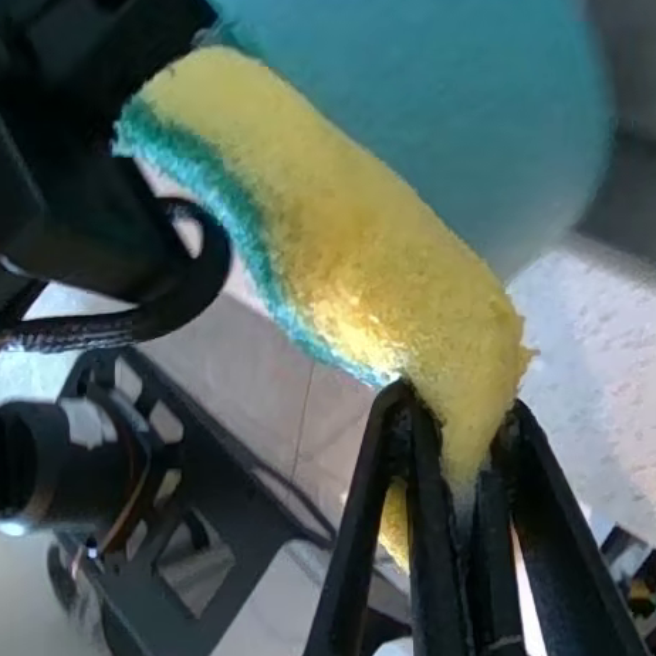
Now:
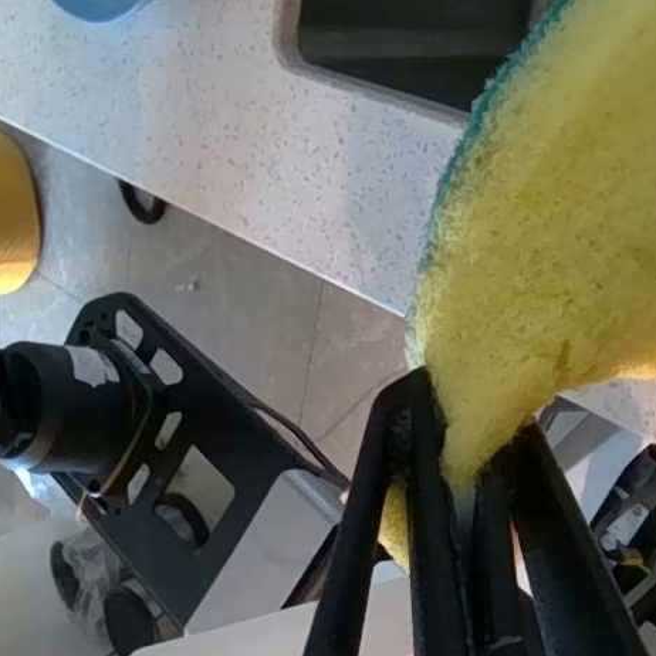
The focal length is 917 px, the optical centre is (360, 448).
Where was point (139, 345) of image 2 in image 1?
[138, 398]
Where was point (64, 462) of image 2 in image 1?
[61, 521]
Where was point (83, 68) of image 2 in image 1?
hidden
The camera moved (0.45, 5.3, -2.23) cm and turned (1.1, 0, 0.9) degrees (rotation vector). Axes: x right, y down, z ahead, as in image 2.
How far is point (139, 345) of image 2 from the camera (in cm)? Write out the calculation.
Match in image 1: (138, 398)
Lens distortion: small
Corrected for the turn = (138, 398) rotated by (-1.1, 0, -0.9) degrees = (138, 419)
Parallax in y = 419 - 345 = 74 px
Pixels from centre = 419 - 448 = -29 px
Depth = (focal length * move down - pixels from centre * move ahead) / parallax = (917 * 5.3 - (-29) * (-2.23)) / 74 = (4860.1 - 64.67) / 74 = 4795.43 / 74 = 64.8 cm
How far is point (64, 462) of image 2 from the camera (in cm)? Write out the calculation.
Match in image 1: (61, 521)
Lens distortion: small
Corrected for the turn = (61, 521) rotated by (-1.1, 0, -0.9) degrees = (62, 543)
Parallax in y = 543 - 462 = 81 px
Pixels from centre = 543 - 448 = 95 px
Depth = (focal length * move down - pixels from centre * move ahead) / parallax = (917 * 5.3 - 95 * (-2.23)) / 81 = (4860.1 - (-211.85)) / 81 = 5071.95 / 81 = 62.6 cm
